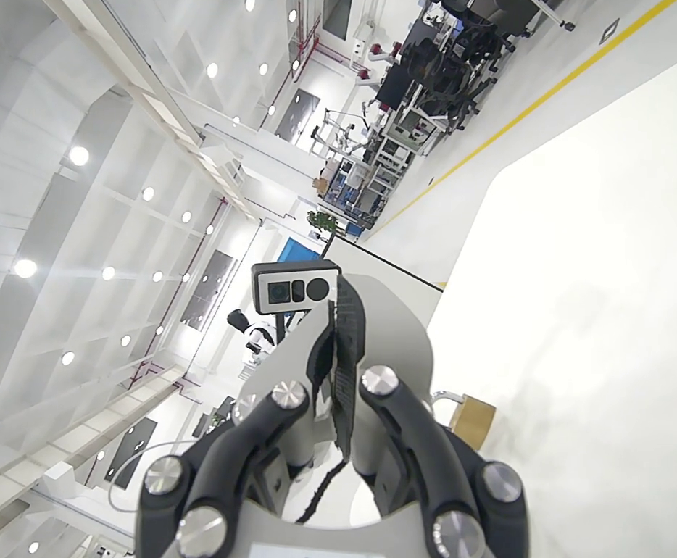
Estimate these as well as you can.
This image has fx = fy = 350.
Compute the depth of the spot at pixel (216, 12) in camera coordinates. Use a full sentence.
The spot at pixel (216, 12) appears at a camera distance of 4.070 m.
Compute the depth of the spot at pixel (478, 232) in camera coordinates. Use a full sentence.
The spot at pixel (478, 232) appears at a camera distance of 0.541 m.
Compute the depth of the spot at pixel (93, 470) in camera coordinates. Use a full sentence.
The spot at pixel (93, 470) appears at a camera distance of 4.230 m.
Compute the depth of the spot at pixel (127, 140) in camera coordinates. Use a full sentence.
The spot at pixel (127, 140) appears at a camera distance of 3.687 m.
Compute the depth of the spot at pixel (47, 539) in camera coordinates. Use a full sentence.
The spot at pixel (47, 539) appears at a camera distance of 3.456 m.
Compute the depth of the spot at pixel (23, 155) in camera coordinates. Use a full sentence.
The spot at pixel (23, 155) appears at a camera distance of 2.586 m.
